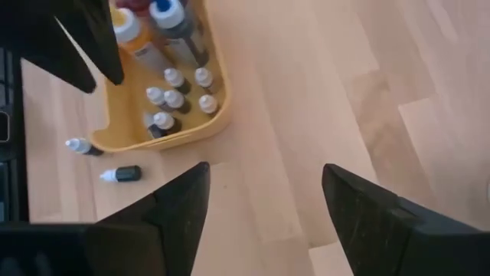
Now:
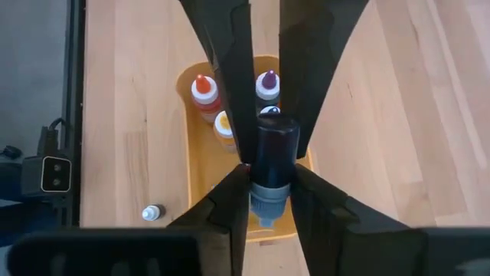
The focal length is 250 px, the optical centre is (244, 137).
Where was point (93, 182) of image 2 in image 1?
[35, 134]
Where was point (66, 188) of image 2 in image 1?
[6, 137]
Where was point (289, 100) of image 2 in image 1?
moved
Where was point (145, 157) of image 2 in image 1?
[81, 101]
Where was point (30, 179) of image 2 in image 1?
out of view
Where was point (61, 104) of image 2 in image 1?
[1, 68]
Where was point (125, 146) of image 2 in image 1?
[62, 95]
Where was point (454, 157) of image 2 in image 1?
[415, 37]
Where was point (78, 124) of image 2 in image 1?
[18, 83]
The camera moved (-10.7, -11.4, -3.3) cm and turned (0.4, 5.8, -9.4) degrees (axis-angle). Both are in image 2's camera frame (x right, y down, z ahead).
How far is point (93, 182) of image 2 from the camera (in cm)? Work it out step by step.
Match in image 1: (35, 134)
Lens distortion: small
Corrected for the turn = (35, 134) rotated by (-0.4, -5.8, 9.4) degrees = (-8, 96)
Shift in x = -8 − 93 = -101 px
Pixels from centre = -8 − 244 = -252 px
Depth = (focal length × move right − pixels from centre × move ahead) / shift = (250 × (-10.7) − (-252) × (-3.3)) / (-101) = (-2675 − 831.6) / (-101) = -3506.6 / (-101) = 34.7 cm
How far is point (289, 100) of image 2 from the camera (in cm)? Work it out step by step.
Match in image 1: it moved, so can't triangulate
Depth ≈ 9.7 cm
